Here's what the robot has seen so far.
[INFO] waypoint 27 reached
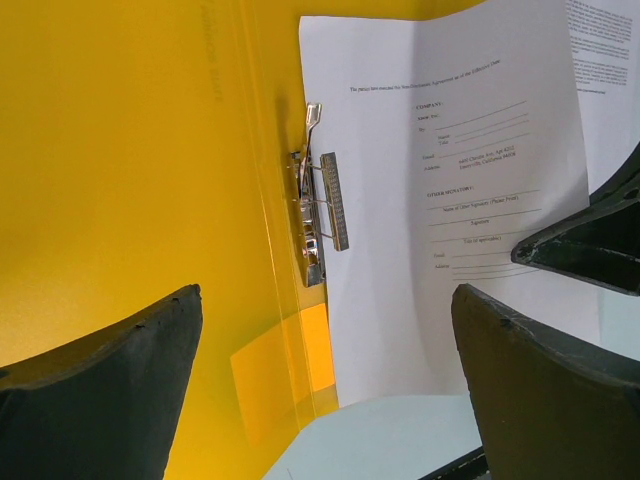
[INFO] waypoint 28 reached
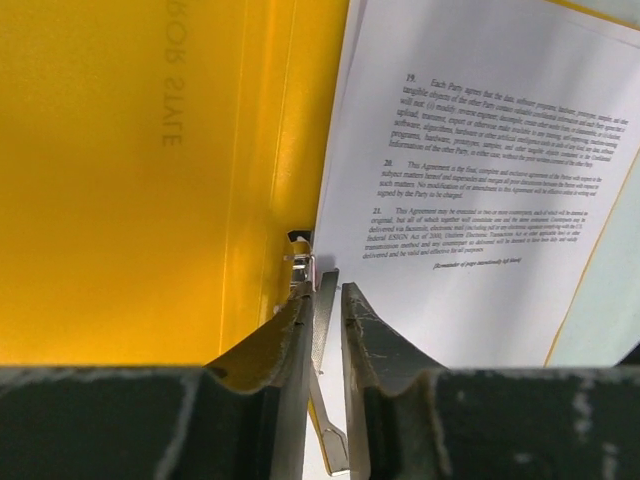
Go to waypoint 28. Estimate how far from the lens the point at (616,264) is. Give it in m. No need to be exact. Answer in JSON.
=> {"value_m": 0.31}
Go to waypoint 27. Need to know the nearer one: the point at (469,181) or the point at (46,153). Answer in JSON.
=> {"value": "point at (46,153)"}
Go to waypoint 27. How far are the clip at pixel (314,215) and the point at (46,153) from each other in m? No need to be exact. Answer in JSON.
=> {"value_m": 0.17}
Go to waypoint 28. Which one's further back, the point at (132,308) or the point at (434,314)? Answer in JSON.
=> {"value": "point at (434,314)"}
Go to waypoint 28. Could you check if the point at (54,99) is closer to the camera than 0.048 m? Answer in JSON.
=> {"value": false}
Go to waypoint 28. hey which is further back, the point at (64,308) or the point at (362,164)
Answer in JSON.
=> {"value": "point at (362,164)"}
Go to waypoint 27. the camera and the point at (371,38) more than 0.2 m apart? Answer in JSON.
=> {"value": true}
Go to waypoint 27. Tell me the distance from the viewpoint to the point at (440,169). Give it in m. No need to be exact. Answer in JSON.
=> {"value_m": 0.33}
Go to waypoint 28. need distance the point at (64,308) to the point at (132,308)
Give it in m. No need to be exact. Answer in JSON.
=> {"value_m": 0.02}
